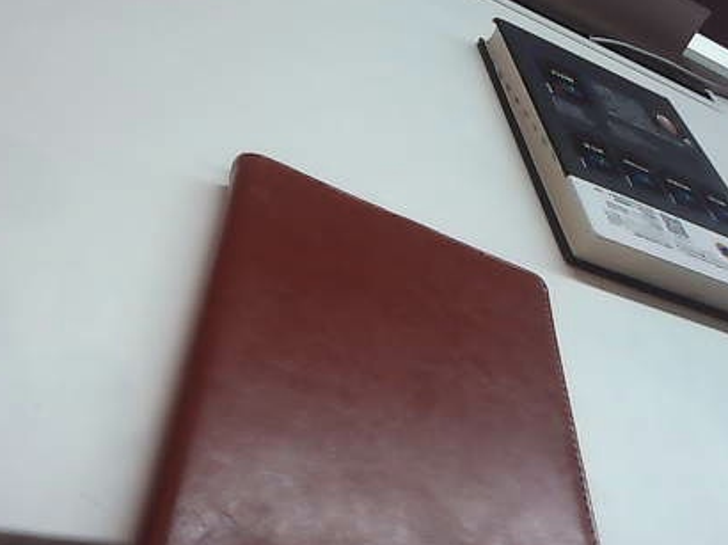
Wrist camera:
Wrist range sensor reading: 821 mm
- Could you estimate how far the black book @ (634,173) is from the camera?
- Roughly 51.6 cm.
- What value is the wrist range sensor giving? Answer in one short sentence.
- The wrist range sensor reads 821 mm.
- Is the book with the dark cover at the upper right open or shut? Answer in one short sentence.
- The dark book is shut.
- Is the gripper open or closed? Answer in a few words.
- Can't tell, no gripper visible.
- How far back from the lens is the red book @ (368,464)?
- Roughly 24.2 cm.
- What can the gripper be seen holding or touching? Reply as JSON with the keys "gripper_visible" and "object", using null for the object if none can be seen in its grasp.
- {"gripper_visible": false, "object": null}
